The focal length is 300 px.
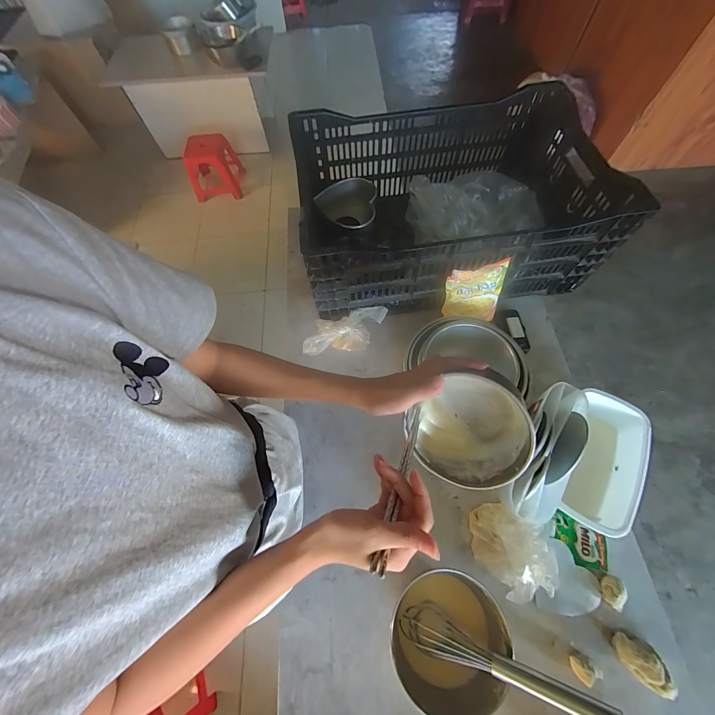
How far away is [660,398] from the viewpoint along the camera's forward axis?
1294mm

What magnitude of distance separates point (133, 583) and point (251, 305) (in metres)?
1.430

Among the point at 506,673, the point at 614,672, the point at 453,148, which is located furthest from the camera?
the point at 453,148

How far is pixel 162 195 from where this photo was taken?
6.287 feet

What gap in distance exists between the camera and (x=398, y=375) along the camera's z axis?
37.0cm

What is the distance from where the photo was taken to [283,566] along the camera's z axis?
0.251 metres

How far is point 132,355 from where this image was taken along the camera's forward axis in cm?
22.9

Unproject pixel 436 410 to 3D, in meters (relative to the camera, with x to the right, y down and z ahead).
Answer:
(0.103, 0.069, 0.394)

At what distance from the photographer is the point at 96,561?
175mm

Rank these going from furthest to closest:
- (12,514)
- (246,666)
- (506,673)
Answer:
(246,666)
(506,673)
(12,514)

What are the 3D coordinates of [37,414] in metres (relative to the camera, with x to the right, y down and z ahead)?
(-0.172, 0.031, 0.162)

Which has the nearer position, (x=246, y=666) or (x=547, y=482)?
(x=547, y=482)

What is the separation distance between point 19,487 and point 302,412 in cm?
46.2

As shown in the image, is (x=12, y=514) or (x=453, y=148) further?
(x=453, y=148)

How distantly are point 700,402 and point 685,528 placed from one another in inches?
21.61

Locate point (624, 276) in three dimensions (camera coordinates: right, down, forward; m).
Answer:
(1.327, -0.405, 1.501)

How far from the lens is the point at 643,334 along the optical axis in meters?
1.422

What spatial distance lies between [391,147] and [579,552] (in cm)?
89.4

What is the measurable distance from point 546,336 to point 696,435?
1.160 meters

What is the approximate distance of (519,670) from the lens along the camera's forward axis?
1.242 ft

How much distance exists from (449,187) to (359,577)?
810mm

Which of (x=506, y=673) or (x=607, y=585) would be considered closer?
(x=506, y=673)

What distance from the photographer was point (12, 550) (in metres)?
0.145
